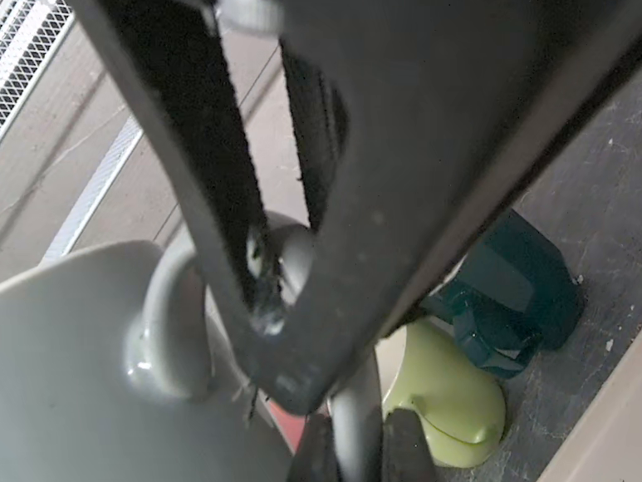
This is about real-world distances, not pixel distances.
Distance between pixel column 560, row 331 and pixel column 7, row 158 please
20.2 inches
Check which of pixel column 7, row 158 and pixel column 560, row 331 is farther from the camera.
pixel column 7, row 158
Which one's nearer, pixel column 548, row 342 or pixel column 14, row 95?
pixel column 548, row 342
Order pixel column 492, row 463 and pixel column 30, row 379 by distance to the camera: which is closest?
pixel column 30, row 379
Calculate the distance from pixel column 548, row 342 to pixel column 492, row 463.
3.3 inches
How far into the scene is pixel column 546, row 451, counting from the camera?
14.1 inches
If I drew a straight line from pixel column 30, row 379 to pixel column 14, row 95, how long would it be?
19.9 inches
